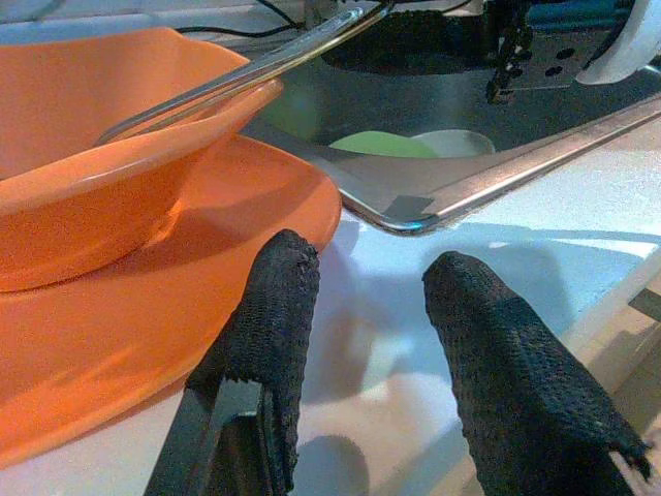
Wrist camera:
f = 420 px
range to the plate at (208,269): 0.16 m
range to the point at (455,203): 0.21 m
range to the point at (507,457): 0.06 m
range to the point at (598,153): 0.27 m
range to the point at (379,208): 0.20 m
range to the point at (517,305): 0.07 m
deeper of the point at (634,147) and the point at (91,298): The point at (634,147)
